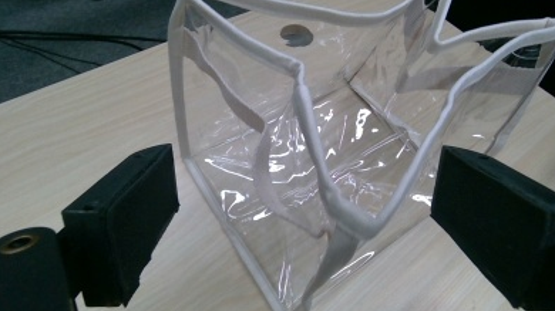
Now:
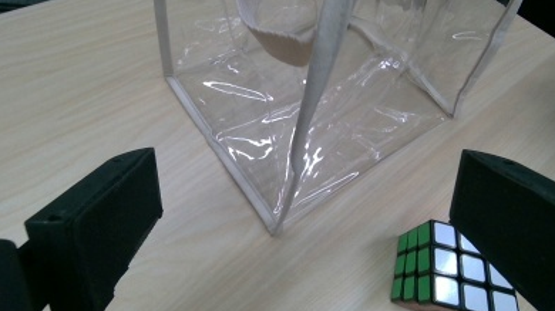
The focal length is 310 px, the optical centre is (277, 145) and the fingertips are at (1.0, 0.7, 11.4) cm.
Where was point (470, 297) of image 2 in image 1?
out of view
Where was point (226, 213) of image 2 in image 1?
[240, 304]
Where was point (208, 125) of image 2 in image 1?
[223, 211]
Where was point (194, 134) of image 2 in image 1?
[210, 219]
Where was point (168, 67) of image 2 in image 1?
[185, 151]
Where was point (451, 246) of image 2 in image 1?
out of view
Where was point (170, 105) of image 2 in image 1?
[187, 188]
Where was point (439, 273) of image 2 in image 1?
out of view
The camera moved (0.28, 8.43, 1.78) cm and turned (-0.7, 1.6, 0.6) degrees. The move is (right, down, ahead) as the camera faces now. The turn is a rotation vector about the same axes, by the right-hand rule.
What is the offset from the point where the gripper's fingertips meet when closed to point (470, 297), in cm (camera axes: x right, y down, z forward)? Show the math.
In image 1: out of view, so can't triangulate
Depth by eye ≈ 19.4 cm
Right of the camera ≈ 12.2 cm
Down from the camera ≈ 9.7 cm
Offset = (right, down, depth) − fingertips = (12.2, 9.7, 19.4) − (1.0, 0.7, 11.4) = (11.2, 9.0, 8.0) cm
Between the fingers? no
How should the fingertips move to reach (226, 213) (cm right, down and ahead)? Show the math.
In image 1: (240, 304)
Lens distortion: small
With the camera's turn undone = (240, 304) rotated by (0.7, -1.6, -0.6) degrees = (233, 300)
Shift in y = 300 − 213 = 87 px
Pixels from centre = 300 − 145 = 155 px
Depth = (focal length × move down − pixels from centre × move ahead) ÷ shift = (310 × 8.43 − 155 × 1.78) ÷ 87 = (2613.3 − 275.9) ÷ 87 = 2337.4 ÷ 87 = 26.9 cm
Right of the camera = (x − centre x) × depth ÷ focal length = (226 − 277) × 26.9 ÷ 310 = -4.4 cm
Down from the camera = (y − centre y) × depth ÷ focal length = (213 − 145) × 26.9 ÷ 310 = 5.9 cm
Offset = (right, down, depth) − fingertips = (-4.4, 5.9, 26.9) − (1.0, 0.7, 11.4) = (-5.4, 5.2, 15.5) cm
Between the fingers? no
